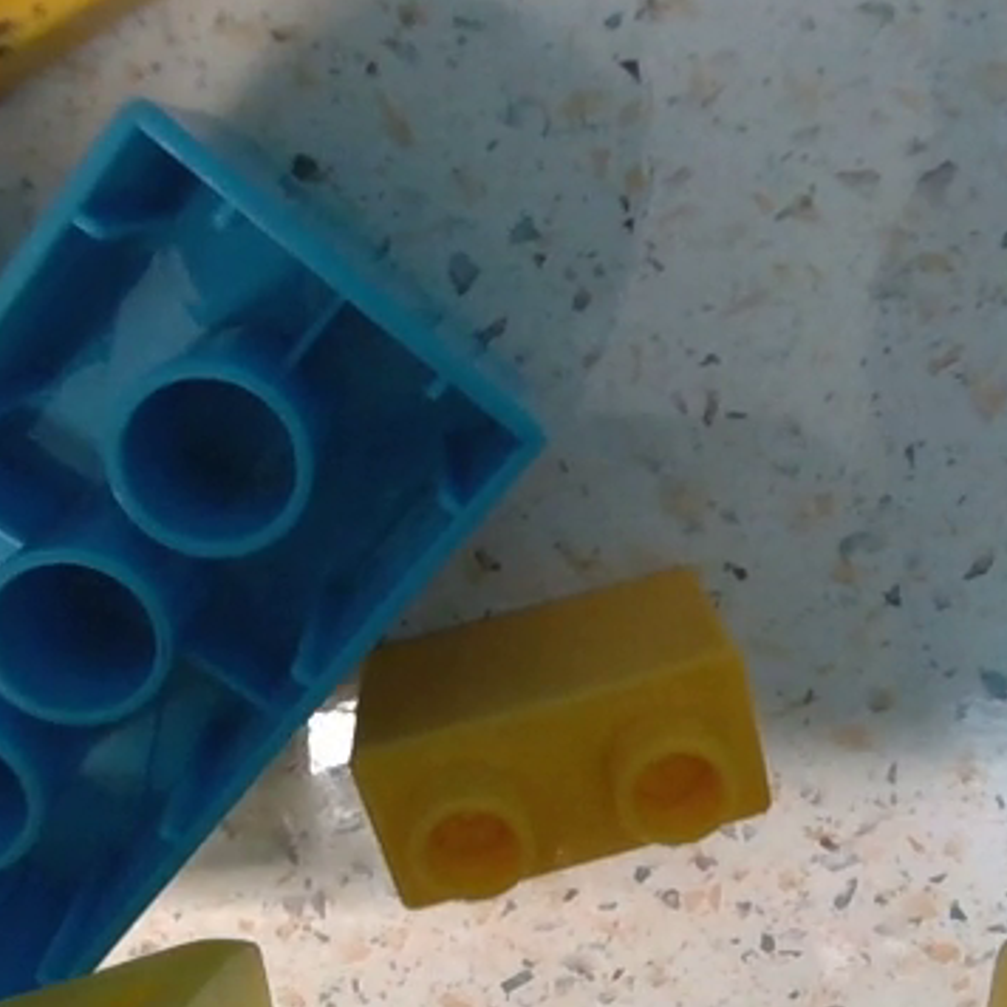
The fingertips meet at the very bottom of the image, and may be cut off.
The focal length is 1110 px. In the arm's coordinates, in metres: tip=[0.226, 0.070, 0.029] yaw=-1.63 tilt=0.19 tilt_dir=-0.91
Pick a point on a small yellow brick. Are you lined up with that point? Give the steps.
Small yellow brick: pixel (561, 770)
Where the gripper would land: (596, 854)
Offset right in the image ≈ -0.005 m
Offset up in the image ≈ 0.021 m
Image right, in the arm's axes = (cos(yaw), sin(yaw)) = (cos(-1.63), sin(-1.63)) = (-0.059, -0.998)
Image up, in the arm's axes = (-sin(yaw), cos(yaw)) = (0.998, -0.059)
Move = offset right × image right + offset up × image up = -0.005 × (-0.059, -0.998) + 0.021 × (0.998, -0.059) = (0.021, 0.004) m
New position = tip + move = (0.226, 0.070) + (0.021, 0.004) = (0.247, 0.074) m
Distance to move = √(0.021² + 0.004²) = 0.021 m
Lined up (within 0.02 m)? 0.021 ≥ 0.02, so no
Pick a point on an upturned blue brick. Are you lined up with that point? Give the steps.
Upturned blue brick: pixel (86, 629)
Where the gripper would land: (596, 854)
Offset right in the image ≈ -0.040 m
Offset up in the image ≈ 0.035 m
Image right, in the arm's axes = (cos(yaw), sin(yaw)) = (cos(-1.63), sin(-1.63)) = (-0.059, -0.998)
Image up, in the arm's axes = (-sin(yaw), cos(yaw)) = (0.998, -0.059)
Move = offset right × image right + offset up × image up = -0.040 × (-0.059, -0.998) + 0.035 × (0.998, -0.059) = (0.037, 0.038) m
New position = tip + move = (0.226, 0.070) + (0.037, 0.038) = (0.263, 0.108) m
Distance to move = √(0.037² + 0.038²) = 0.053 m
Lined up (within 0.02 m)? 0.053 ≥ 0.02, so no
